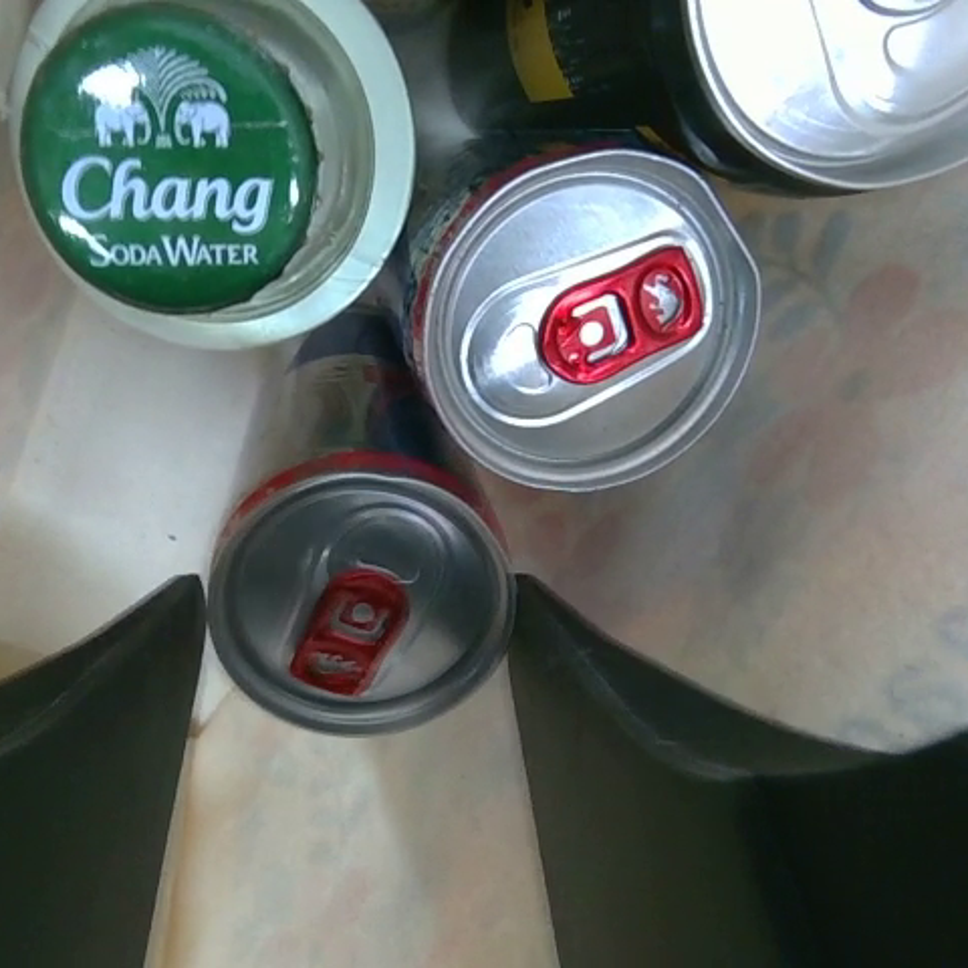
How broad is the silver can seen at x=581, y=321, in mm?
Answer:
The span of the silver can seen at x=581, y=321 from edge to edge is 53 millimetres.
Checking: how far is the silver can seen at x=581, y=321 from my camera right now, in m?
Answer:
The silver can seen at x=581, y=321 lies at roughly 0.117 metres from the camera.
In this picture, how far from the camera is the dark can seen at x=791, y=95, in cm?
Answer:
The estimated depth of the dark can seen at x=791, y=95 from the camera is 9.5 centimetres.
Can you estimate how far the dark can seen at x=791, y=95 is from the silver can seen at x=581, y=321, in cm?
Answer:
The silver can seen at x=581, y=321 and the dark can seen at x=791, y=95 sit about 3.8 centimetres from each other.
